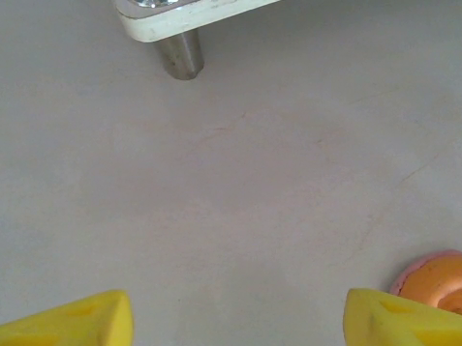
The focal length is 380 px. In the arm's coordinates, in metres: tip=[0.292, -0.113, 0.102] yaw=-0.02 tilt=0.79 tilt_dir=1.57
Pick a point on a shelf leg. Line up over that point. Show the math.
Shelf leg: at (180, 57)
Going straight down, the gripper lands at: (242, 305)
Offset right in the image: about -0.028 m
Offset up in the image: about 0.120 m
Image right, in the arm's axes = (cos(yaw), sin(yaw)) = (cos(-0.02), sin(-0.02)) = (1.000, -0.020)
Image up, in the arm's axes = (-sin(yaw), cos(yaw)) = (0.020, 1.000)
Move = offset right * image right + offset up * image up = -0.028 * (1.000, -0.020) + 0.120 * (0.020, 1.000) = (-0.026, 0.121) m
Goal = tip + move = (0.292, -0.113) + (-0.026, 0.121) = (0.266, 0.008) m
Distance to move = sqrt((-0.026)^2 + 0.121^2) = 0.124 m
Lined up to begin with (within 0.02 m)? 0.124 >= 0.02, so no
